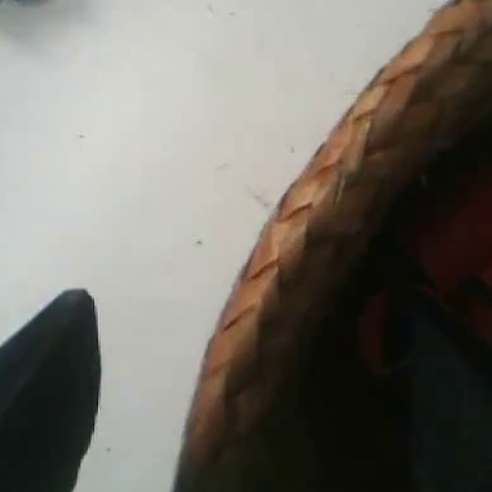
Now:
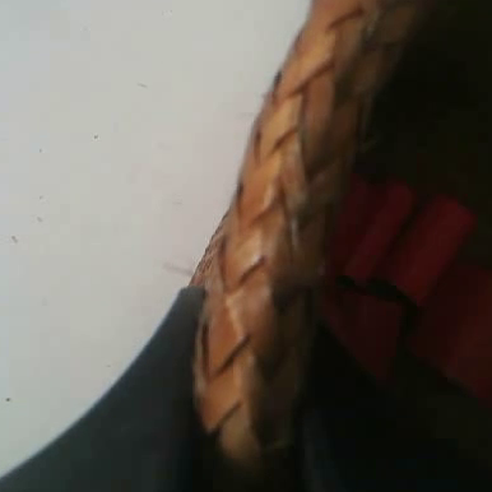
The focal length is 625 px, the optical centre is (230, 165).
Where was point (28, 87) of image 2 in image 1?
[332, 16]
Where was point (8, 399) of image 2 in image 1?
hidden
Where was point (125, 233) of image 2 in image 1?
hidden
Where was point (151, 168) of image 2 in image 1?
hidden
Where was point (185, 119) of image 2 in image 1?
hidden
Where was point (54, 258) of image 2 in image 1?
hidden
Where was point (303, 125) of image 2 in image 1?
moved
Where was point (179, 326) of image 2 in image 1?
on the gripper
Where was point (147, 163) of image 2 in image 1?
hidden
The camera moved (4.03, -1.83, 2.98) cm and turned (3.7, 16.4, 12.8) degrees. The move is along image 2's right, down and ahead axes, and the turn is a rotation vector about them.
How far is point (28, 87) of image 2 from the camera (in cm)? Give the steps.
Same point in image 1: (332, 16)
Lens distortion: small
With the camera's turn undone = (332, 16) rotated by (-3.7, -16.4, -12.8) degrees = (122, 59)
Disparity in x = 122 - 28 = 94 px
Pixels from centre = 122 - 230 = -108 px
Depth = (focal length × move right - pixels from centre × move ahead) / disparity = (625 × 4.03 - (-108) × 2.98) / 94 = (2518.75 - (-321.84)) / 94 = 2840.59 / 94 = 30.2 cm
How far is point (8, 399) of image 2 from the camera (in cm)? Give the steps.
Same point in image 1: hidden, so can't triangulate
Depth ≈ 29.5 cm
